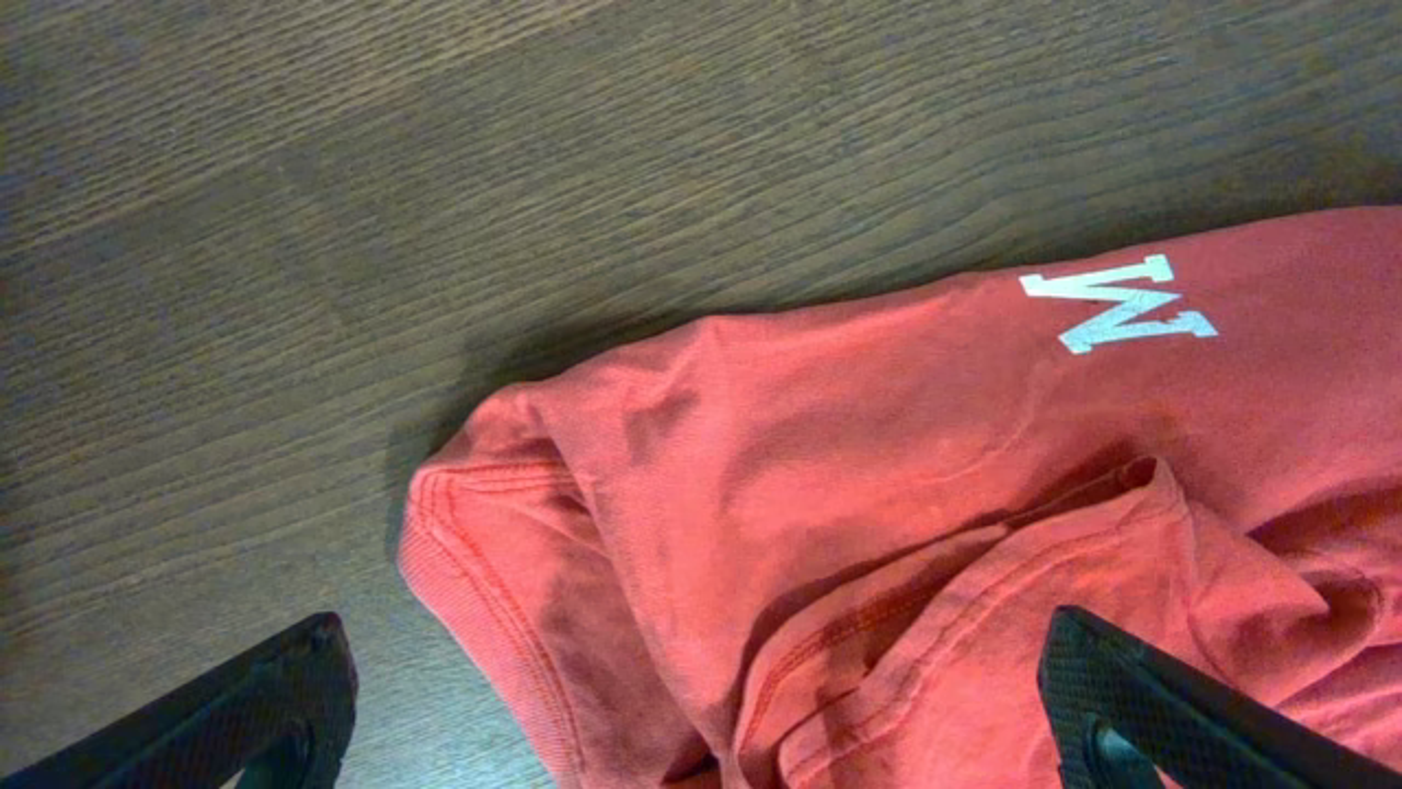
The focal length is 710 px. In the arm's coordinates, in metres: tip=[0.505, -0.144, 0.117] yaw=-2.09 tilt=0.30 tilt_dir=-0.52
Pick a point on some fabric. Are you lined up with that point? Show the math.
Fabric: at (756, 529)
Going straight down, the gripper lands at: (699, 463)
Gap right in the image ~ 0.017 m
Gap up in the image ~ -0.021 m
Image right, in the arm's axes = (cos(yaw), sin(yaw)) = (cos(-2.09), sin(-2.09)) = (-0.496, -0.868)
Image up, in the arm's axes = (-sin(yaw), cos(yaw)) = (0.868, -0.496)
Move = gap right * image right + gap up * image up = 0.017 * (-0.496, -0.868) + (-0.021) * (0.868, -0.496) = (-0.027, -0.004) m
Target = tip + move = (0.505, -0.144) + (-0.027, -0.004) = (0.478, -0.148) m
Length of the move = sqrt((-0.027)**2 + (-0.004)**2) = 0.027 m
Lined up (within 0.02 m)? 0.027 >= 0.02, so no
